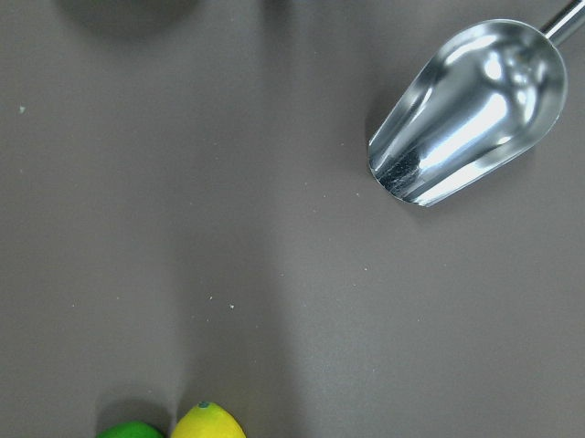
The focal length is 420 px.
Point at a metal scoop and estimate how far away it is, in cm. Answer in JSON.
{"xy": [486, 98], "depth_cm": 31.0}
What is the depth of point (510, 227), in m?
0.342
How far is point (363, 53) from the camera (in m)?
0.338
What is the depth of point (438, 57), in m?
0.311
